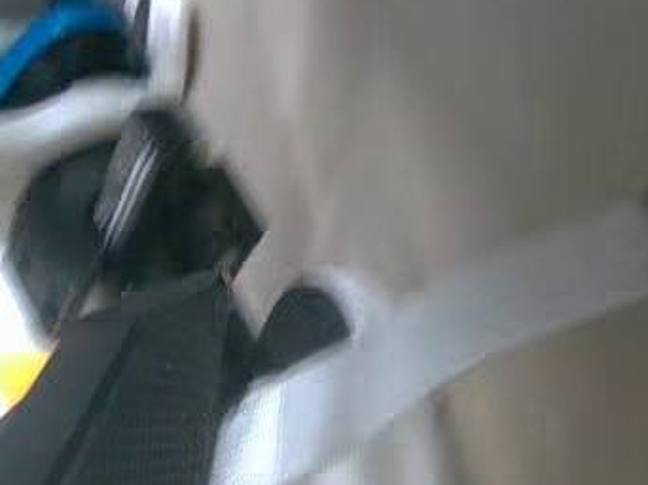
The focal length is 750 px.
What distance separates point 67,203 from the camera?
18.8 centimetres

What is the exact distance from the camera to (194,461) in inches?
3.26

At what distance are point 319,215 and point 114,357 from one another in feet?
0.617

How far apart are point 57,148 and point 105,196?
2.0 centimetres

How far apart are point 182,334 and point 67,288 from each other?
0.112 m

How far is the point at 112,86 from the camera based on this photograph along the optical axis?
0.710 feet

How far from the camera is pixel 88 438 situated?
0.211ft

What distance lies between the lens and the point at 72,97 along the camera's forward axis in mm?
204

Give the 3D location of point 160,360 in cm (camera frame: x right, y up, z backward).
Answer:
(-1.6, -1.2, -7.8)

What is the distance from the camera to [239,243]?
0.680ft

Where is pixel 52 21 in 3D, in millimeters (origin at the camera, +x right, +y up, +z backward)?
(-74, 61, -216)

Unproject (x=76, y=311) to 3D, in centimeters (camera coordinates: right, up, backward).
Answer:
(-5.9, -1.7, -18.8)

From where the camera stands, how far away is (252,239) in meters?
0.210

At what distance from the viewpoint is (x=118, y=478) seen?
0.223 feet

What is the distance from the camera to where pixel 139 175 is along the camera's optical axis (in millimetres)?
174
